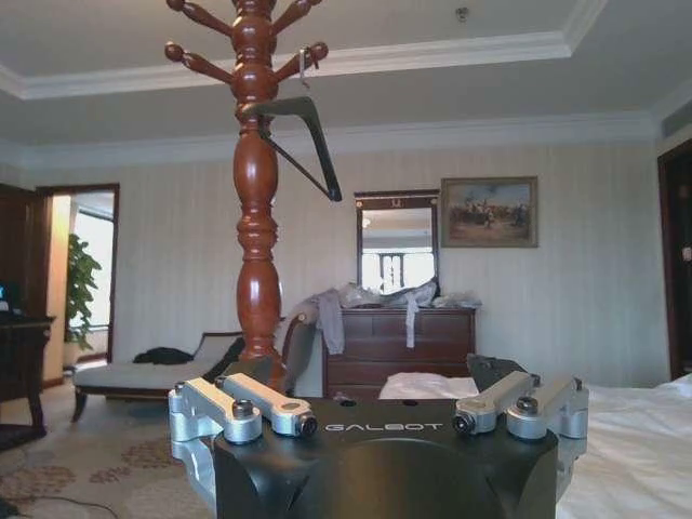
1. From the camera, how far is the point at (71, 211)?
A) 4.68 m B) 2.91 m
A) 4.68 m
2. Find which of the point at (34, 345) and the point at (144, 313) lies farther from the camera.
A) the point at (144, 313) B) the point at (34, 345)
A) the point at (144, 313)
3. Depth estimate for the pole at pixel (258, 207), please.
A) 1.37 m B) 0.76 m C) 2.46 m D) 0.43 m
B) 0.76 m
